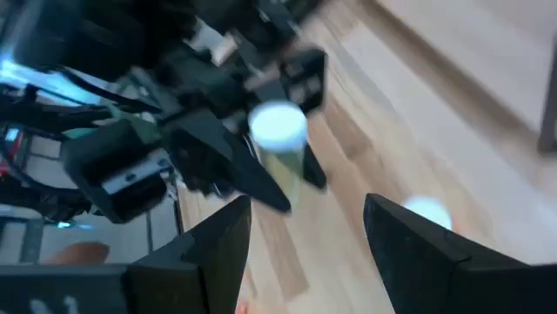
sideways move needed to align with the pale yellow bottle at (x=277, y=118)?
0.5 in to the left
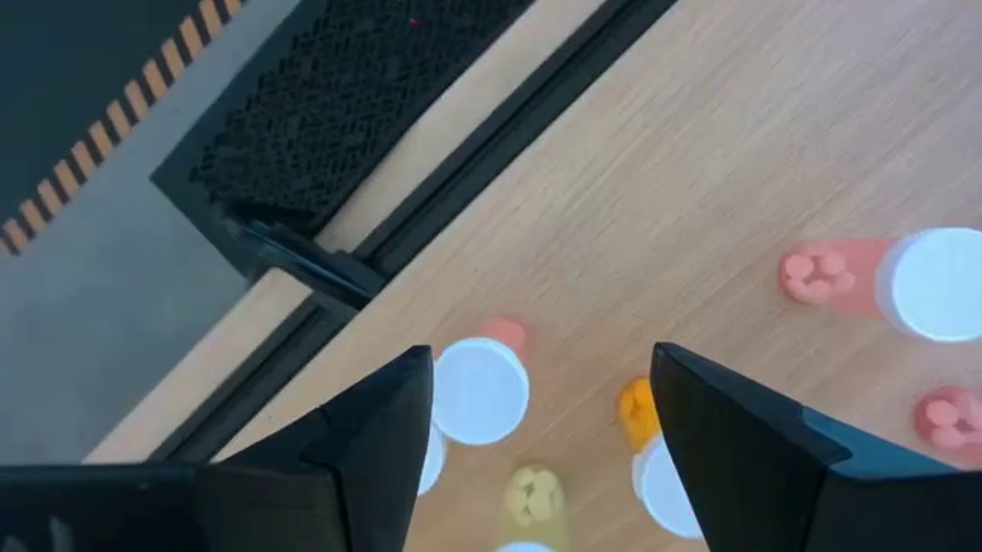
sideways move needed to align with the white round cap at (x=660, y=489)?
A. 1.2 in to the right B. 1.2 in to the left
A
